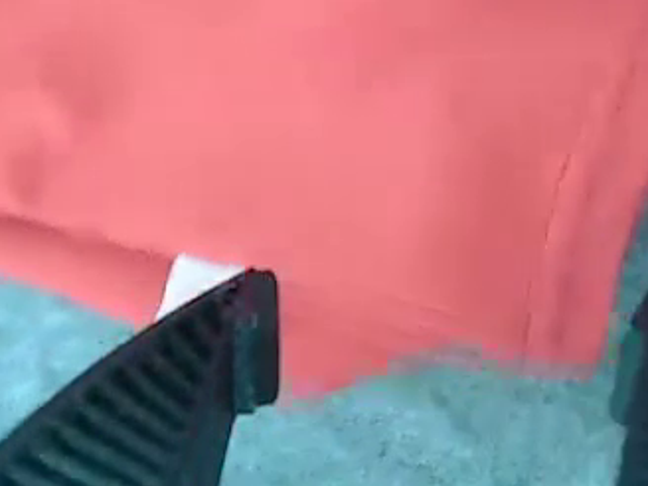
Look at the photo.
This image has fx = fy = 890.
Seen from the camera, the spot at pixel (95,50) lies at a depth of 184 millimetres.
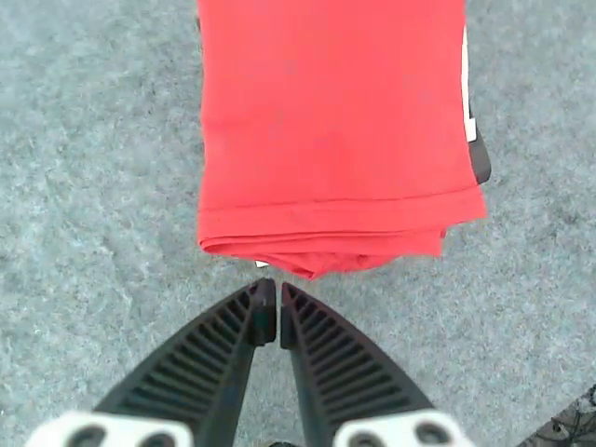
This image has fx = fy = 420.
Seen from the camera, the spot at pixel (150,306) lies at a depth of 286 millimetres.
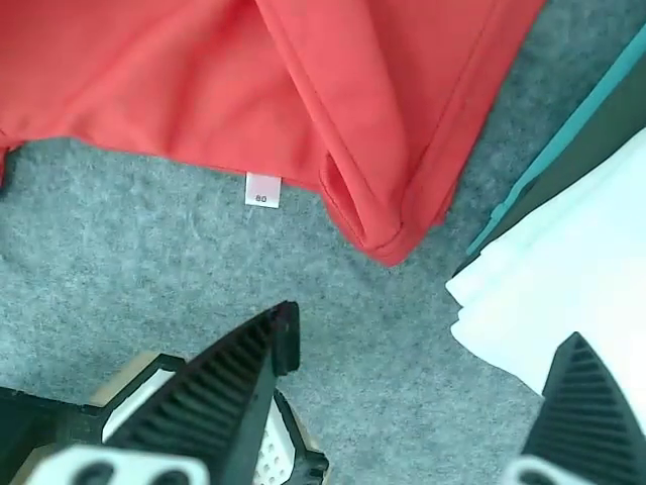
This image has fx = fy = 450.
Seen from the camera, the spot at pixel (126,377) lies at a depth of 261 millimetres.
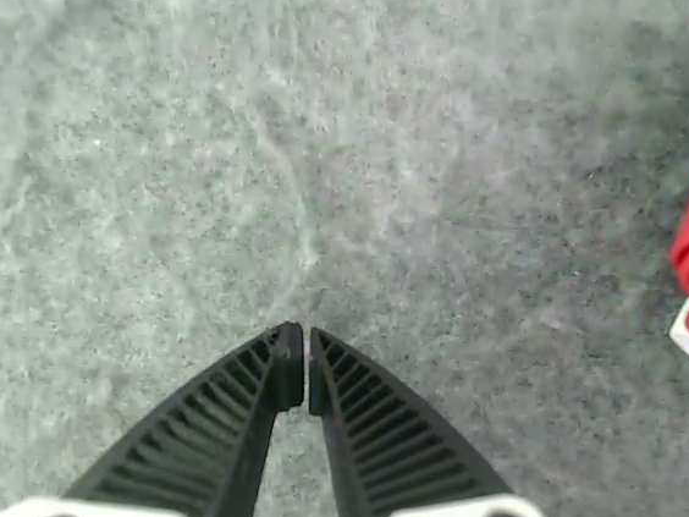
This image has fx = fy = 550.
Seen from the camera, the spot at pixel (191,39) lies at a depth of 159 millimetres.
